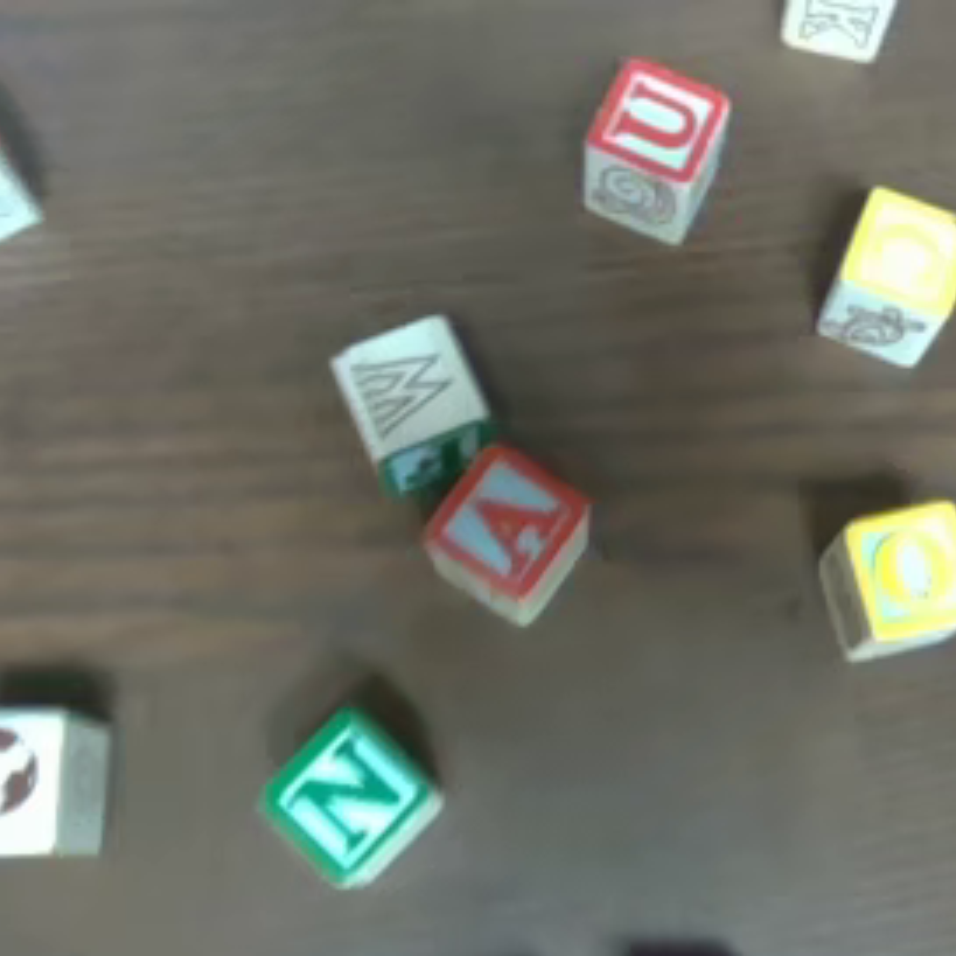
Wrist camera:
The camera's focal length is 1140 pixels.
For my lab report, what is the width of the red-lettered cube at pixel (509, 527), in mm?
It's about 33 millimetres across.

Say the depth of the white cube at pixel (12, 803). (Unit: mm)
About 251 millimetres.

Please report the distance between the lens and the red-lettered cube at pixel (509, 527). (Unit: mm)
Estimated at 271 millimetres.

